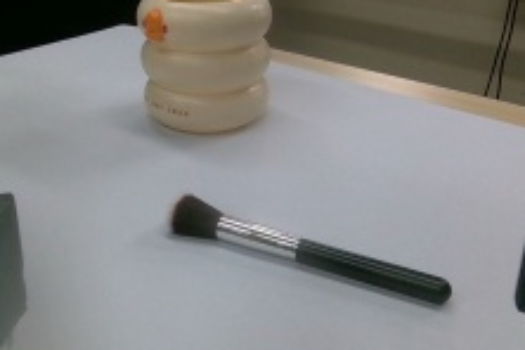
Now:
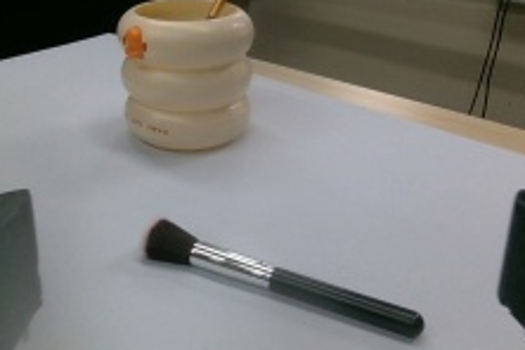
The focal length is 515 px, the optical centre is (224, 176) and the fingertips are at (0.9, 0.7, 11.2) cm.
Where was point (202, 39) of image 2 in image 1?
[222, 20]
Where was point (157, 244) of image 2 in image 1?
[183, 219]
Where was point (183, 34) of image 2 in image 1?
[203, 15]
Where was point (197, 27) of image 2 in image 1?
[217, 8]
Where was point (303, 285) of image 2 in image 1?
[328, 255]
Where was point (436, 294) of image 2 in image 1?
[462, 263]
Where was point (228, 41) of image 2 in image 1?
[247, 22]
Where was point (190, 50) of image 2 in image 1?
[210, 32]
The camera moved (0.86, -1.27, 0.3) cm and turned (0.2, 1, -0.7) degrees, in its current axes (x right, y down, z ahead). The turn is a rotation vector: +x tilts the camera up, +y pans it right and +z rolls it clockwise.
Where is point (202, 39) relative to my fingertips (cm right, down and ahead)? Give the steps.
Match in image 1: (222, 20)
Lens distortion: small
Corrected for the turn = (222, 20) rotated by (-0.2, -1, 0.7) degrees = (215, 22)
Shift in y = 22 - 39 = -17 px
Pixels from centre = 22 - 176 = -154 px
Depth = (focal length * move down - pixels from centre * move ahead) / shift = (515 * (-1.27) - (-154) * 0.3) / (-17) = (-654.05 - (-46.2)) / (-17) = -607.85 / (-17) = 35.8 cm
Right of the camera = (x - centre x) * depth / focal length = (202 - 224) * 35.8 / 515 = -1.5 cm
Down from the camera = (y - centre y) * depth / focal length = (39 - 176) * 35.8 / 515 = -9.5 cm
From the fingertips = (right, down, depth) - fingertips = (-1.5, -9.5, 35.8) - (0.9, 0.7, 11.2) = (-2.4, -10.2, 24.6) cm
Is that point where the fingertips would close? no
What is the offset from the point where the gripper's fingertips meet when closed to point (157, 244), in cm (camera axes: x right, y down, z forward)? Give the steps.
Match in image 1: (183, 219)
Lens distortion: small
Corrected for the turn = (183, 219) rotated by (-0.2, -1, 0.7) degrees = (173, 220)
Shift in y = 220 - 244 = -24 px
Pixels from centre = 220 - 176 = 44 px
Depth = (focal length * move down - pixels from centre * move ahead) / shift = (515 * (-1.27) - 44 * 0.3) / (-24) = (-654.05 - 13.2) / (-24) = -667.25 / (-24) = 27.8 cm
Right of the camera = (x - centre x) * depth / focal length = (157 - 224) * 27.8 / 515 = -3.6 cm
Down from the camera = (y - centre y) * depth / focal length = (244 - 176) * 27.8 / 515 = 3.7 cm
From the fingertips = (right, down, depth) - fingertips = (-3.6, 3.7, 27.8) - (0.9, 0.7, 11.2) = (-4.5, 3.0, 16.6) cm
Is that point where the fingertips would close? no
